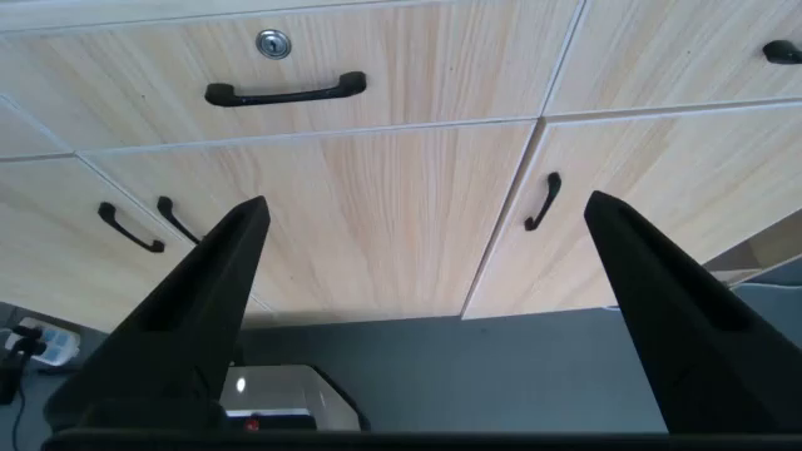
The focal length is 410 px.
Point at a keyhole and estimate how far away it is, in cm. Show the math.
Location: (272, 45)
Endpoints: (256, 44), (291, 44)
Size in pixels = 291 - 256 = 35 px
Physical size ≈ 2.5 cm
Distance from the camera = focal length * physical size / size in pixels = 410 * 2.5 / 35 = 29.3 cm
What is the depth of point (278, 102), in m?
0.337
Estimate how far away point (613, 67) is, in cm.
37.0
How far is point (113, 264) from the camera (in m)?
0.672
